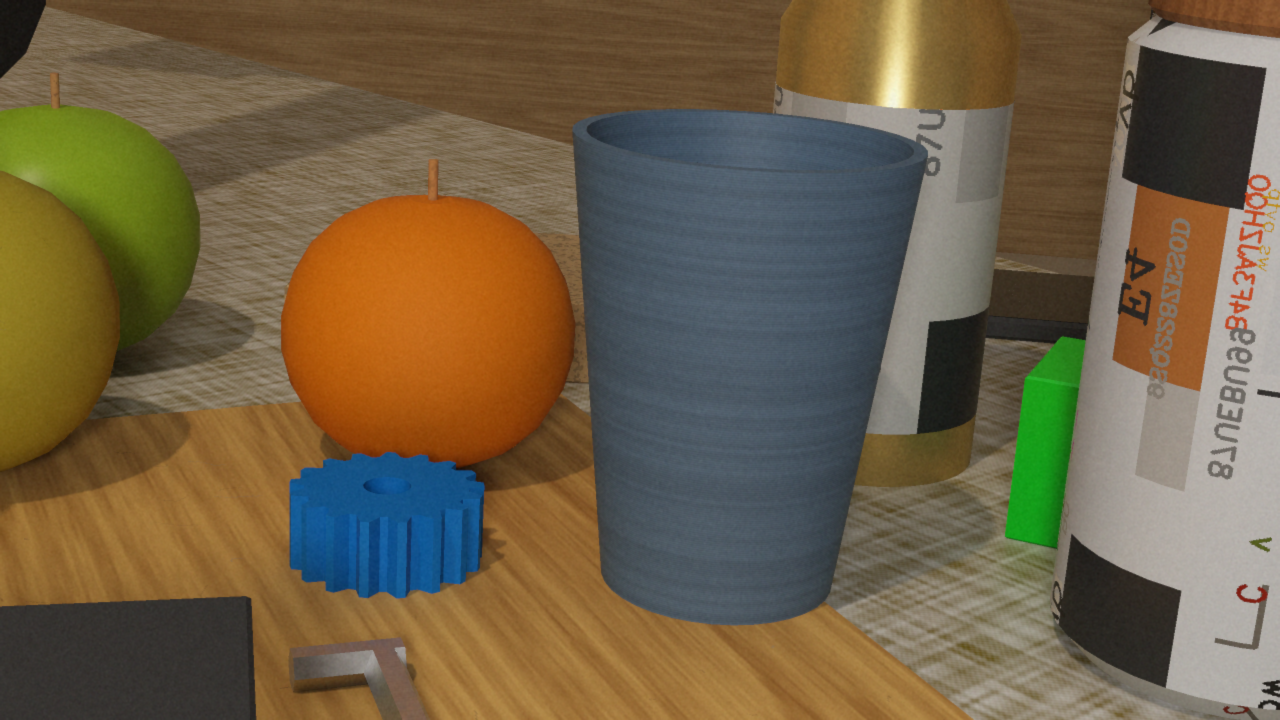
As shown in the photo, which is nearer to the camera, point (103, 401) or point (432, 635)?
point (432, 635)

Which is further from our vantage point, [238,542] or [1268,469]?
[238,542]

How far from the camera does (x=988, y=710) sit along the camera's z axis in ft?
1.143

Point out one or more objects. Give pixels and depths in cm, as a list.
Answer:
- cup [734,346]: 34.7 cm

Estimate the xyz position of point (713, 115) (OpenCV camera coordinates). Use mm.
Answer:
(17, -57, 402)

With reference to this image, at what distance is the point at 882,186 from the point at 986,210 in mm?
119

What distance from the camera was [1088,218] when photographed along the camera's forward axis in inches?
140.24

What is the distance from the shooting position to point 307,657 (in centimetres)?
33.2

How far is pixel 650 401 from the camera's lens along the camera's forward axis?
35.8 centimetres

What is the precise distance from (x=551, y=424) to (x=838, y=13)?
0.460ft

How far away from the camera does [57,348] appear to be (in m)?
0.404

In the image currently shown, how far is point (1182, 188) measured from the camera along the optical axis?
32.9 centimetres

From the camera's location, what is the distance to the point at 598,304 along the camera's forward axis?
363mm

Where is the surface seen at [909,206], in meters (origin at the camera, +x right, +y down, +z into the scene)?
(0.055, -0.032, 0.356)

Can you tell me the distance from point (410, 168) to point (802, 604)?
516mm

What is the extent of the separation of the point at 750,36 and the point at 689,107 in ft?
0.628

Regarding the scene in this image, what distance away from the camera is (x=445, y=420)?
42.1 cm

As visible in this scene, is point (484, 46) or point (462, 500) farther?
point (484, 46)
